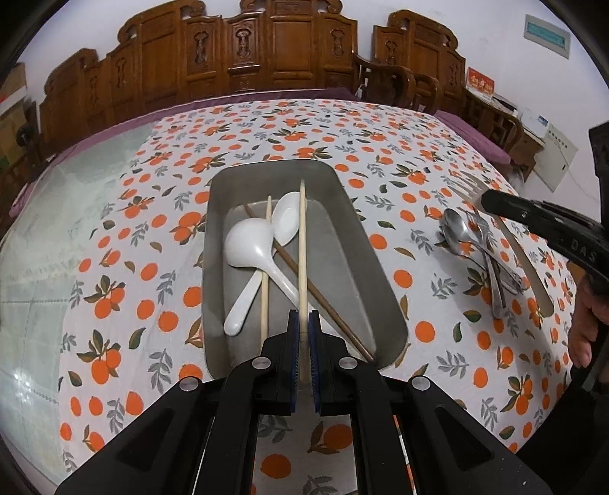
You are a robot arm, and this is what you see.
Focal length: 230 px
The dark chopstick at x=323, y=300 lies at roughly 0.190 metres from the camera.
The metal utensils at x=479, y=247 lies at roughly 0.248 metres from the camera.
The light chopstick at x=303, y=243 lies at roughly 0.199 metres from the camera.
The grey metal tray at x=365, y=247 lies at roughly 0.179 metres from the camera.
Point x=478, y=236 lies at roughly 0.262 metres from the camera.
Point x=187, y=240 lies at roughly 0.228 metres from the camera.
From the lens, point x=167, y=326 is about 0.173 metres away.
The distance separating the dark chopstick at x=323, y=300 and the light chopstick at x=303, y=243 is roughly 0.051 metres.
